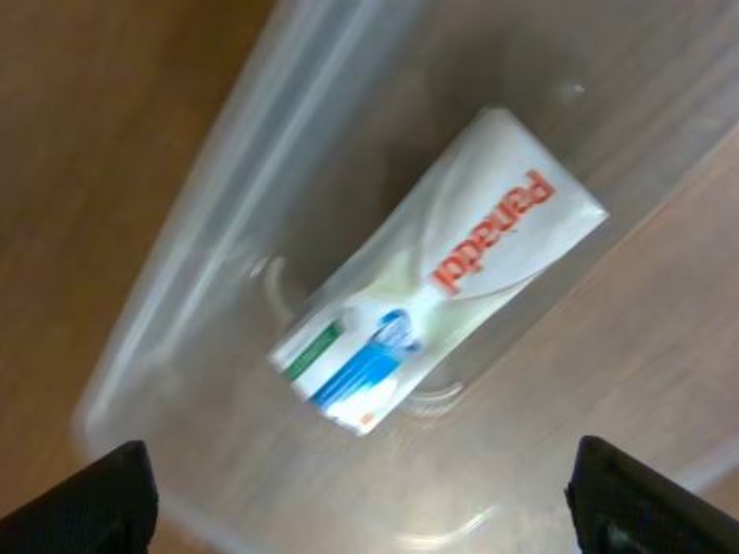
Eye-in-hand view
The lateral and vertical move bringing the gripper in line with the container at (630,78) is 0.09 m right and 0.06 m up.
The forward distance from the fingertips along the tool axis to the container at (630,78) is 0.11 m.
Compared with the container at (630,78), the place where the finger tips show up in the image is lower.
